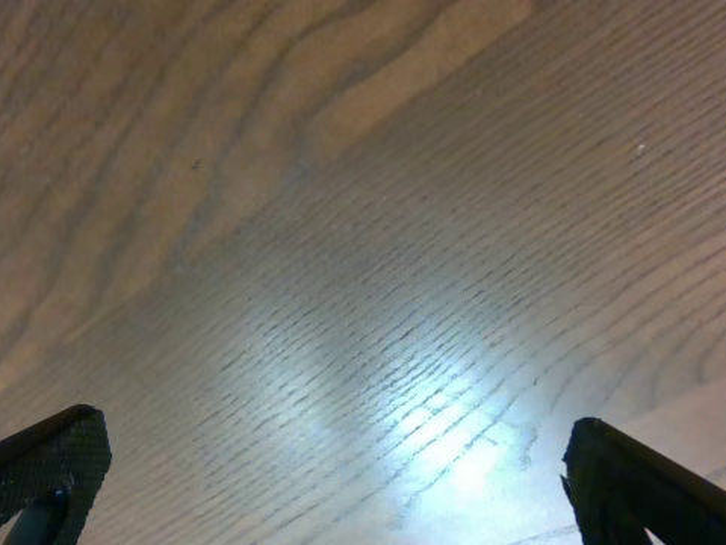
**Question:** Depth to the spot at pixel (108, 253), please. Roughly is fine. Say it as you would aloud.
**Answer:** twenty-one centimetres

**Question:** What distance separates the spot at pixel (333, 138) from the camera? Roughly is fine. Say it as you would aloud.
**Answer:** nineteen centimetres

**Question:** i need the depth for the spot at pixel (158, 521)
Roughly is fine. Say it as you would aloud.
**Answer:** twenty-six centimetres

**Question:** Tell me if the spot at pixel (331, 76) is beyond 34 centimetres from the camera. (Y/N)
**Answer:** N

